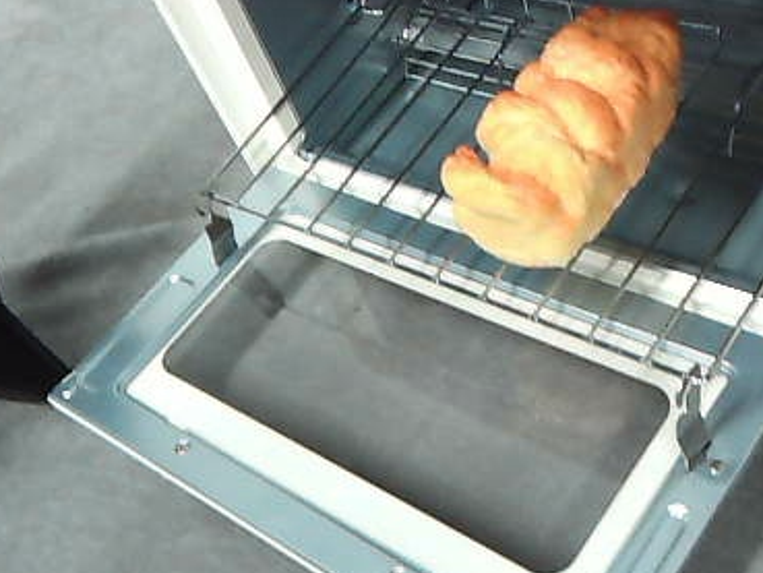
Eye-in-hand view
Input: Set the gripper width for the bread: how wide is it?
[A] 6 cm [B] 10 cm
Output: [A] 6 cm
Input: If you measured the bread with a tape, what would you get along its longest side?
[A] 5 cm [B] 11 cm
Output: [B] 11 cm
Input: How far from the oven at (497,447) is the bread at (571,137)?
[A] 23 cm [B] 8 cm [C] 14 cm [D] 40 cm
Output: [C] 14 cm
Input: Which sits in front relative to the camera, the oven or the bread?
[A] the bread [B] the oven
Output: [A] the bread
